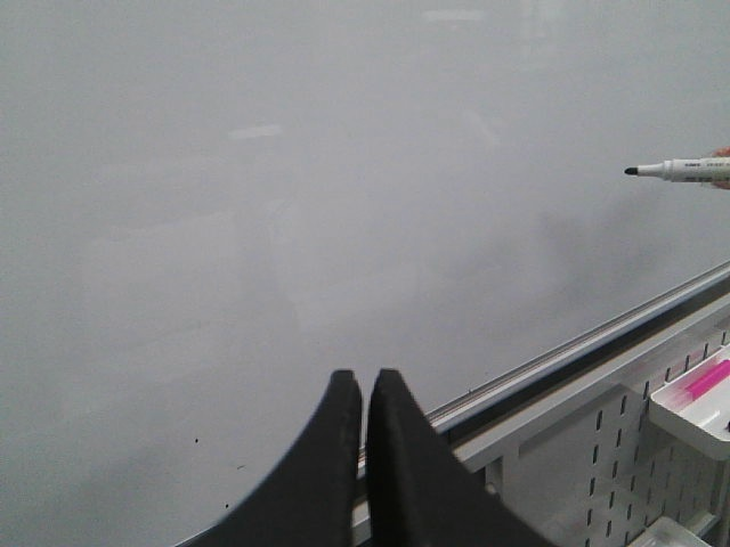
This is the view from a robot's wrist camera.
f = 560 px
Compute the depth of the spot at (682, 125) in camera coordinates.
The spot at (682, 125) is at a depth of 0.491 m.
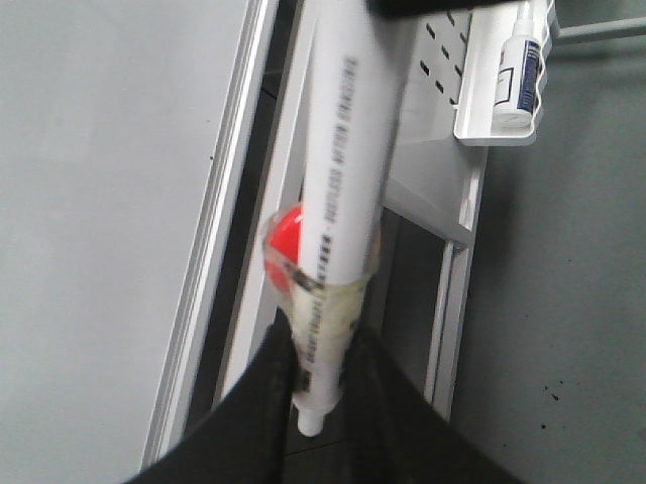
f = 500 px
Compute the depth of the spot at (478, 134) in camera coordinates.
The spot at (478, 134) is at a depth of 0.554 m.
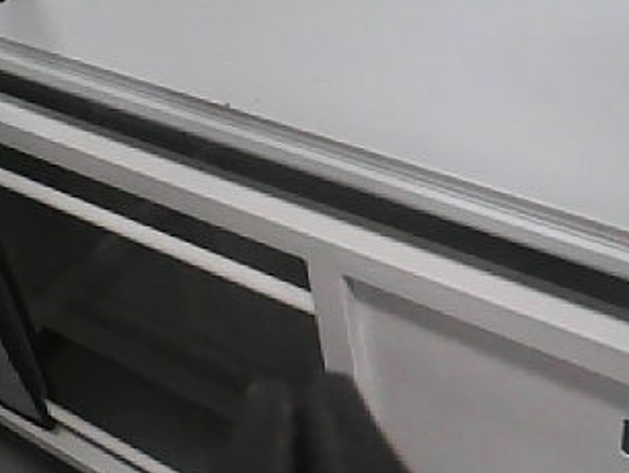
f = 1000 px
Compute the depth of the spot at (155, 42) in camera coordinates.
The spot at (155, 42) is at a depth of 0.420 m.
